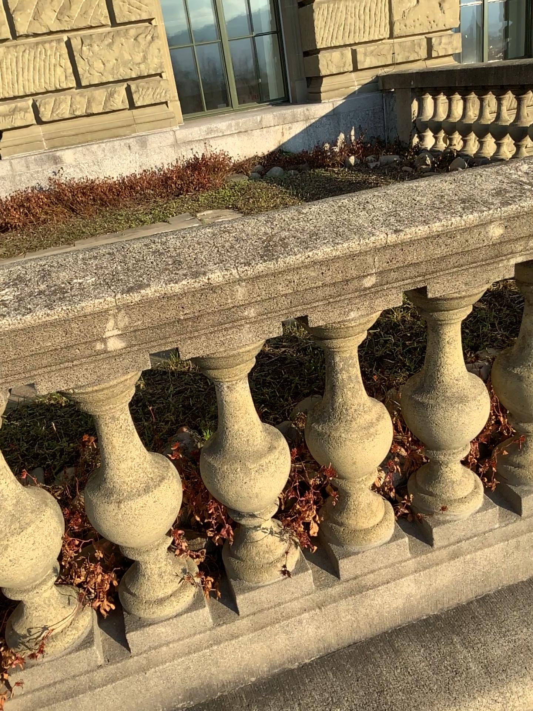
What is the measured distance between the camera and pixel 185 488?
5.14ft

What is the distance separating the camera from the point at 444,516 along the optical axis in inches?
58.1

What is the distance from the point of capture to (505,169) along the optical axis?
1.24 m

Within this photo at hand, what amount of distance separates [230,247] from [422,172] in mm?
533

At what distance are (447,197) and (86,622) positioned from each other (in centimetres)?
118

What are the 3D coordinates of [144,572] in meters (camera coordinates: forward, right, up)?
(1.34, -0.27, -0.51)

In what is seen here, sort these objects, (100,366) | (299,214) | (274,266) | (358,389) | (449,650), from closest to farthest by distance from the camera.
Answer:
1. (274,266)
2. (100,366)
3. (299,214)
4. (358,389)
5. (449,650)

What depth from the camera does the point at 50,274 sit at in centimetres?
101

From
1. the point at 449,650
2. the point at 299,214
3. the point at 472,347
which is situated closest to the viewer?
the point at 299,214

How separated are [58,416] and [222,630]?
113 centimetres

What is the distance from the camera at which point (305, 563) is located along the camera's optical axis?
1.43 metres

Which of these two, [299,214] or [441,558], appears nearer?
[299,214]

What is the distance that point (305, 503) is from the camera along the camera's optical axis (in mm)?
1448

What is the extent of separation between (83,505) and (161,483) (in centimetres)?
19

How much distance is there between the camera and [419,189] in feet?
3.87

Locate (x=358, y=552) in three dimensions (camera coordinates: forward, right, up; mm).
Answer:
(1434, 226, -498)

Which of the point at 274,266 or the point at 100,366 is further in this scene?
the point at 100,366

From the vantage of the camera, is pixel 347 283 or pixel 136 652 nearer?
pixel 347 283

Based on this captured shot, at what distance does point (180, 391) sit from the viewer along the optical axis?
212 cm

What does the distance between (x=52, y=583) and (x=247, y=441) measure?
21.1 inches

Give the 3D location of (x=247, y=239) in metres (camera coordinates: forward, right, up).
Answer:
(1.05, -0.03, 0.19)

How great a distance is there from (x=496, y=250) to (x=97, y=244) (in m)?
0.76

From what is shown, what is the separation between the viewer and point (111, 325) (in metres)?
0.96
